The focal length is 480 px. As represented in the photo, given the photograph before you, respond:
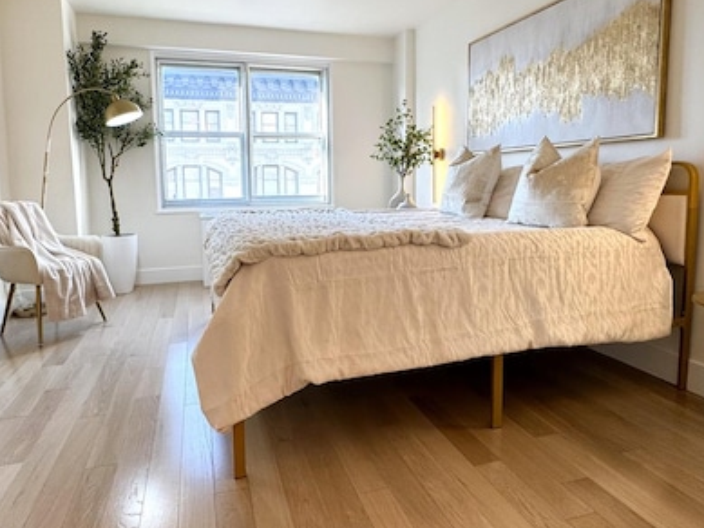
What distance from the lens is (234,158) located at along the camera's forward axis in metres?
4.88

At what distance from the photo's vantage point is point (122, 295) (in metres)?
4.14

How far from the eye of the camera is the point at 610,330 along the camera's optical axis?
6.99 ft

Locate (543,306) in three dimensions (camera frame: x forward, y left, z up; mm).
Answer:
(2020, -787, -163)

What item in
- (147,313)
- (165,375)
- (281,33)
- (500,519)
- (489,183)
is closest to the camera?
(500,519)

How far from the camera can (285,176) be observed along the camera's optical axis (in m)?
5.08

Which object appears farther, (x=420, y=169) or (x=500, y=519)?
(x=420, y=169)

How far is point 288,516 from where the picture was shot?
151 centimetres

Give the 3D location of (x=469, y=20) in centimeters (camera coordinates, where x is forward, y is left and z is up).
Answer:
(373, -95, 199)

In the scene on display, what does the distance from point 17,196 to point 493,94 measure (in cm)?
383

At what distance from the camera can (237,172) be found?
4926mm

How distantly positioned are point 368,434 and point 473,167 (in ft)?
6.14

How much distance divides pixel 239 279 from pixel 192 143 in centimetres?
361

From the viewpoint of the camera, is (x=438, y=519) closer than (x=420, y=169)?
Yes

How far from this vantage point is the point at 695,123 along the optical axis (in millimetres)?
2204

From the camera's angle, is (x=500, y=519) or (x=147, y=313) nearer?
(x=500, y=519)

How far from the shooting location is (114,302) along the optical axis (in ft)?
12.8

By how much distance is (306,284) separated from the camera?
1664 millimetres

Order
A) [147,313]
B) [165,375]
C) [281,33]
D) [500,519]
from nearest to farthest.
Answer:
[500,519] → [165,375] → [147,313] → [281,33]

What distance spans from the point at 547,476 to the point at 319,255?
3.56 ft

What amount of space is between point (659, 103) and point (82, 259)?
3553 mm

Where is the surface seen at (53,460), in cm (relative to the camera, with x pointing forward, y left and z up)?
(176, 109, -71)

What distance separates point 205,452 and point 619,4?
291 centimetres
